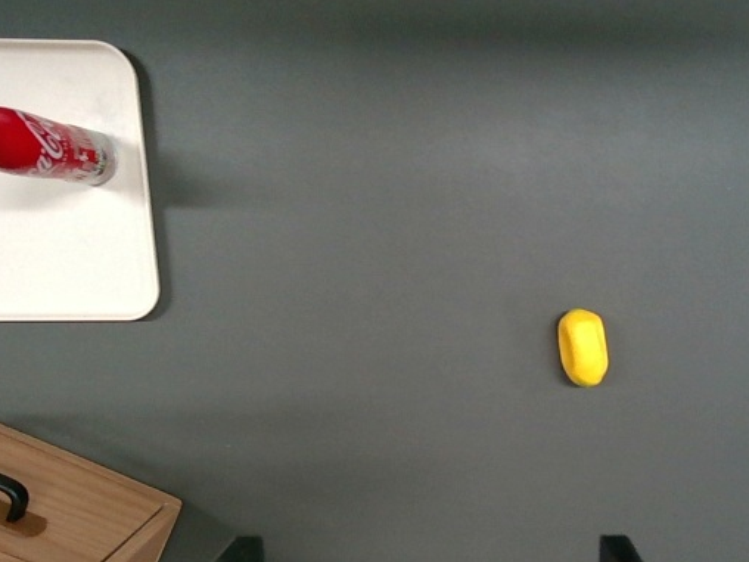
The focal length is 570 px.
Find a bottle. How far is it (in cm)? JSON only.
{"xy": [22, 143], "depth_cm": 44.2}
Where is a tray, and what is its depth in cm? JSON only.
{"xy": [68, 247], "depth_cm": 57.5}
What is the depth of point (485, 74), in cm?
55.6
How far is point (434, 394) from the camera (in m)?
0.621
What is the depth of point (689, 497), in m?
0.660
